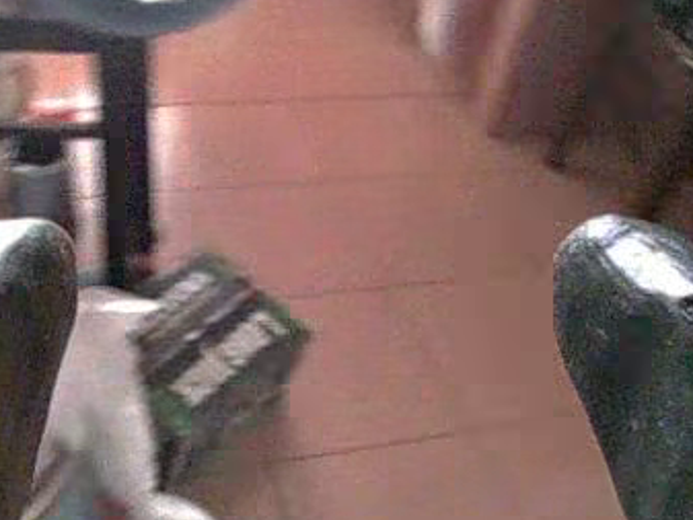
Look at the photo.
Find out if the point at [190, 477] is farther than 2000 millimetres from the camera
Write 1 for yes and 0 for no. 0
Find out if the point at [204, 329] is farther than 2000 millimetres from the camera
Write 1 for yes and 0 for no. 0
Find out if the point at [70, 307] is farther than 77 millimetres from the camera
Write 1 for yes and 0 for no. 1
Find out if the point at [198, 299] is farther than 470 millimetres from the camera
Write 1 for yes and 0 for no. 1
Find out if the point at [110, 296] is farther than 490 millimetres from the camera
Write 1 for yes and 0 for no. 1
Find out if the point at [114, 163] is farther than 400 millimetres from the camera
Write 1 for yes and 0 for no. 1
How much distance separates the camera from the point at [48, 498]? around 564 millimetres
